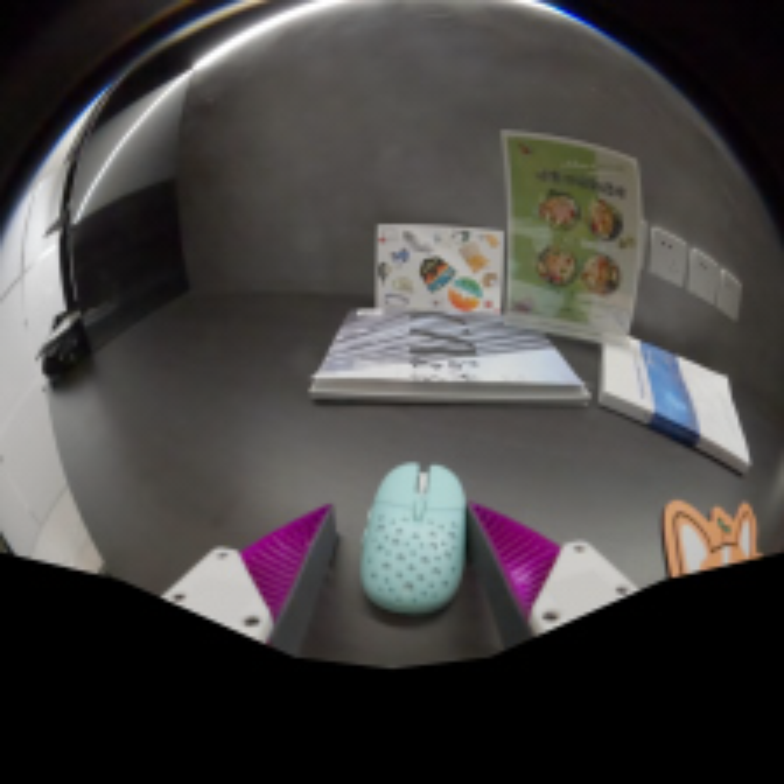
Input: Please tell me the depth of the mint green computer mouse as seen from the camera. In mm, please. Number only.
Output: 138
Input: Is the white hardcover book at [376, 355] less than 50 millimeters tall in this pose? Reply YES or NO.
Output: YES
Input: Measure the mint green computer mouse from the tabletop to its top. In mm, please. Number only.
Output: 51
